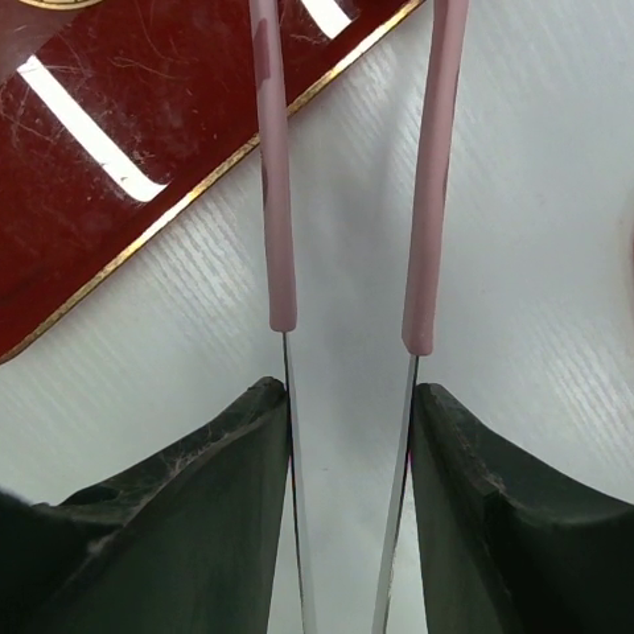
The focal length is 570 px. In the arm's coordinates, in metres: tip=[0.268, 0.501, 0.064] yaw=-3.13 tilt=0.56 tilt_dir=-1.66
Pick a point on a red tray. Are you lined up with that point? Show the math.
Red tray: pixel (23, 128)
Where the gripper would land: (343, 329)
Offset right in the image ≈ -0.092 m
Offset up in the image ≈ 0.064 m
Image right, in the arm's axes = (cos(yaw), sin(yaw)) = (cos(-3.13), sin(-3.13)) = (-1.000, -0.012)
Image up, in the arm's axes = (-sin(yaw), cos(yaw)) = (0.012, -1.000)
Move = offset right * image right + offset up * image up = -0.092 * (-1.000, -0.012) + 0.064 * (0.012, -1.000) = (0.093, -0.063) m
Goal = tip + move = (0.268, 0.501) + (0.093, -0.063) = (0.361, 0.438) m
Length of the move = sqrt(0.093^2 + (-0.063)^2) = 0.112 m
Lined up (within 0.02 m)? 0.112 >= 0.02, so no
